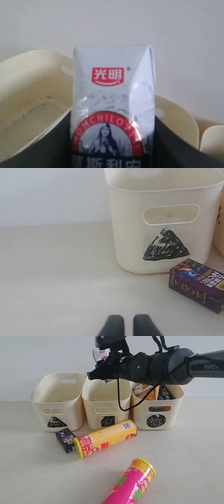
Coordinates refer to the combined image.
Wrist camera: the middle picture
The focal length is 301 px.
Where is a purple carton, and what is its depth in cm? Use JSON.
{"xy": [202, 284], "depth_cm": 40.2}
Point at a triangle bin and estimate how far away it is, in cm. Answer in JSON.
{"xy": [164, 213], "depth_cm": 46.8}
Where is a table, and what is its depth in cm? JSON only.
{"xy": [27, 292], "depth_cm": 45.3}
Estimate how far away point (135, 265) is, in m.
0.474
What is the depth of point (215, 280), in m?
0.409
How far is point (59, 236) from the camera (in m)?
0.620
